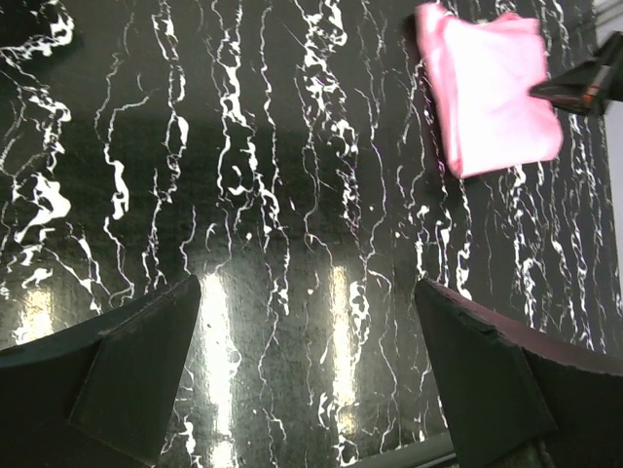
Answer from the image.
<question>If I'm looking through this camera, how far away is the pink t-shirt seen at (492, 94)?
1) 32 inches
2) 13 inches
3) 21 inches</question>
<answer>3</answer>
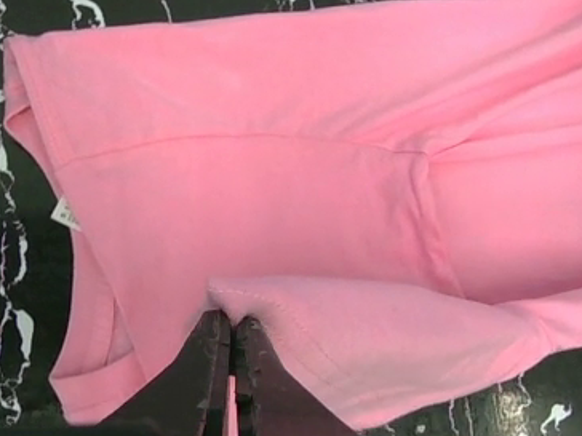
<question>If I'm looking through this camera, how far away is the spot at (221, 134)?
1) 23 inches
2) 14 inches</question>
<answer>2</answer>
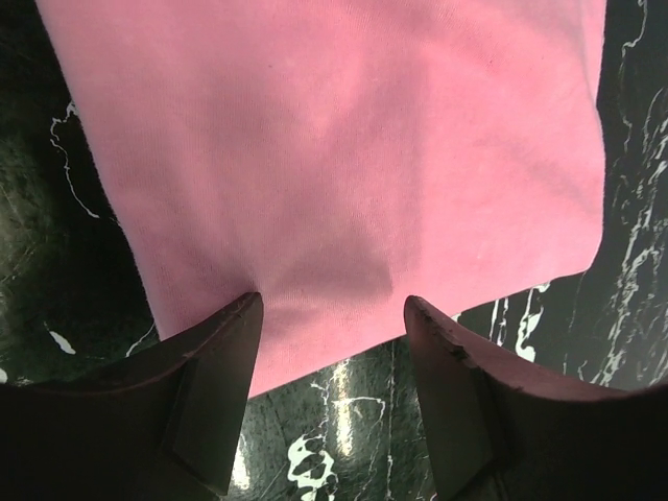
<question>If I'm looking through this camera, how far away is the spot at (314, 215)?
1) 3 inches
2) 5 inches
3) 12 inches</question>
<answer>2</answer>
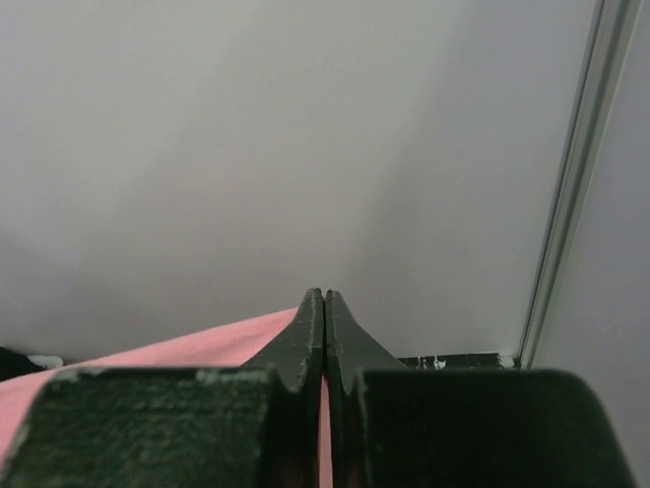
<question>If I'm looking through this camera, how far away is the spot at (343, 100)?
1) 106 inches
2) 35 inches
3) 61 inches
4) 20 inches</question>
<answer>4</answer>
